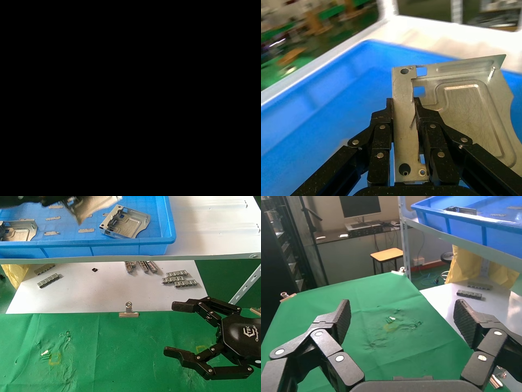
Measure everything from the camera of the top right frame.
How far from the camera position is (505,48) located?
0.51 metres

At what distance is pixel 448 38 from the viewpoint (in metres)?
0.59

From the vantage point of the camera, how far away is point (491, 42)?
535mm

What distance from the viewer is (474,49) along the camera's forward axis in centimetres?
52.2

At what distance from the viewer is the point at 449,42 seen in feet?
1.86

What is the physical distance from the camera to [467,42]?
1.804ft

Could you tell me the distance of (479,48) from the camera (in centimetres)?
51.9
